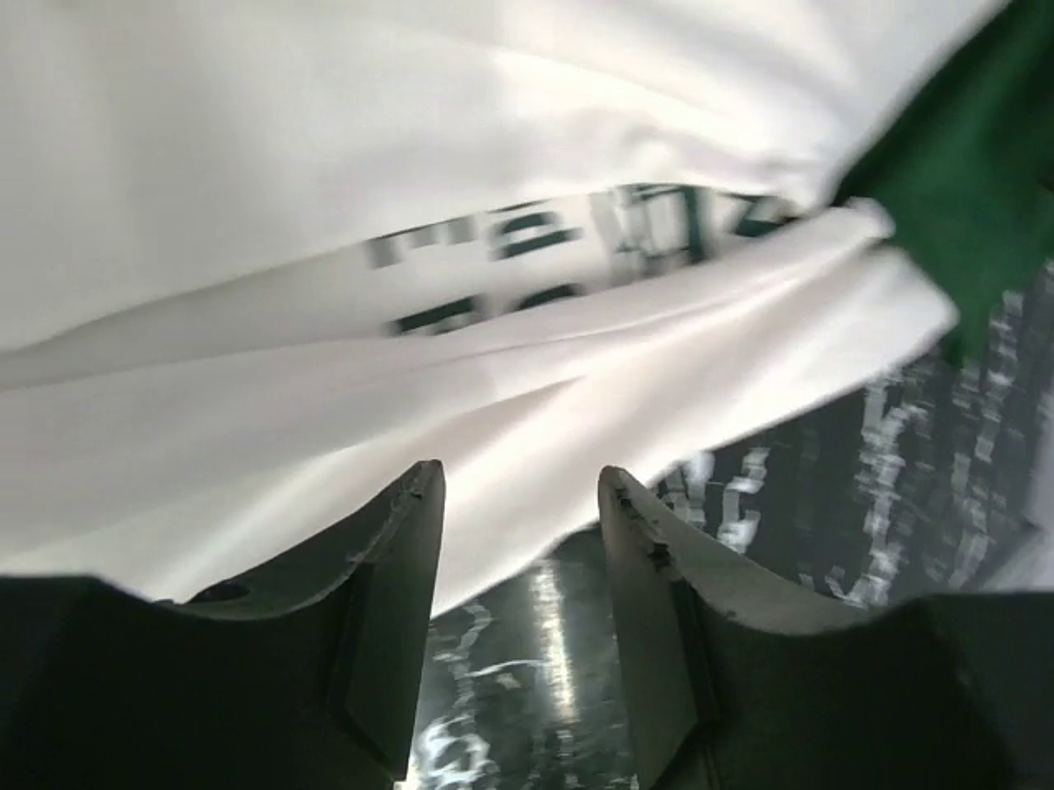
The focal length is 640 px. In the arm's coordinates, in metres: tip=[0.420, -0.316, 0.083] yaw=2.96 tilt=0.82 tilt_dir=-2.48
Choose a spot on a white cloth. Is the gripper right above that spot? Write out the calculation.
White cloth: at (195, 144)
Where the gripper would land: (405, 415)
Offset right in the image ~ -0.050 m
Offset up in the image ~ 0.075 m
Image right, in the arm's axes = (cos(yaw), sin(yaw)) = (cos(2.96), sin(2.96)) = (-0.984, 0.181)
Image up, in the arm's axes = (-sin(yaw), cos(yaw)) = (-0.181, -0.984)
Move = offset right * image right + offset up * image up = -0.050 * (-0.984, 0.181) + 0.075 * (-0.181, -0.984) = (0.036, -0.083) m
Target = tip + move = (0.420, -0.316) + (0.036, -0.083) = (0.456, -0.399) m
Length of the move = sqrt(0.036**2 + (-0.083)**2) = 0.090 m
Lined up (within 0.02 m)? 0.090 >= 0.02, so no
